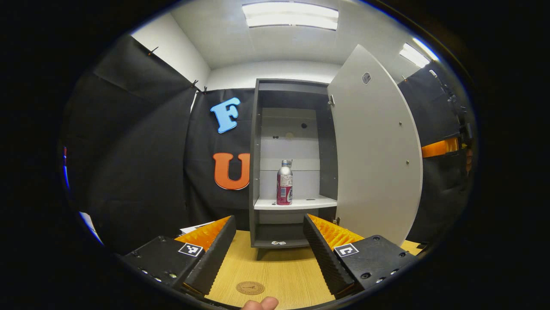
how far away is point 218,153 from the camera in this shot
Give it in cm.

Approximately 92.3 cm

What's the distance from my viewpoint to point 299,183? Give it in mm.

Approximately 715 mm

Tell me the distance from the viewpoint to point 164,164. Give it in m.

Approximately 0.702 m

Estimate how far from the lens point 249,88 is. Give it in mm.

Approximately 1099 mm

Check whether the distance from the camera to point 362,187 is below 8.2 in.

No

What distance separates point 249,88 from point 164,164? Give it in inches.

Approximately 38.9 in

